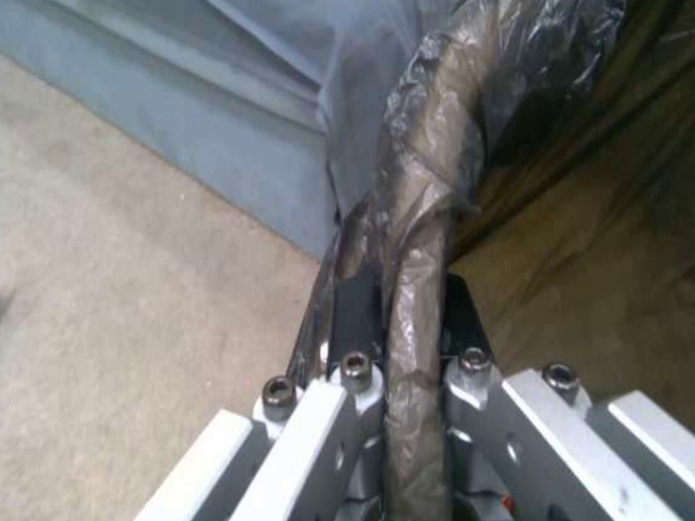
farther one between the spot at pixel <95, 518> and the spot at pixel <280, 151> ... spot at pixel <280, 151>
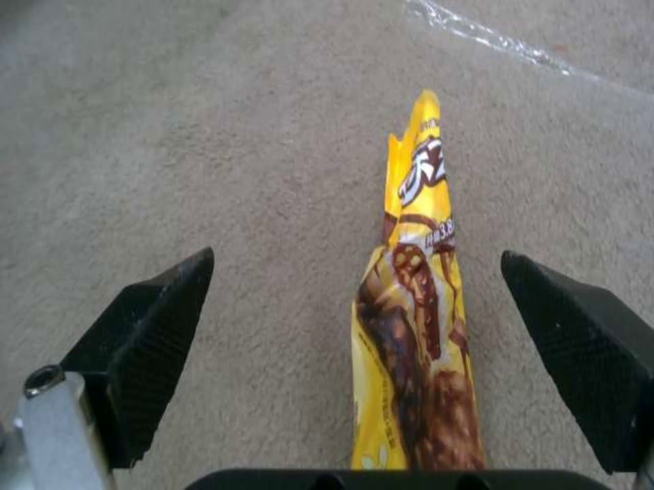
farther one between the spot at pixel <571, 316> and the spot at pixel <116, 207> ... spot at pixel <116, 207>
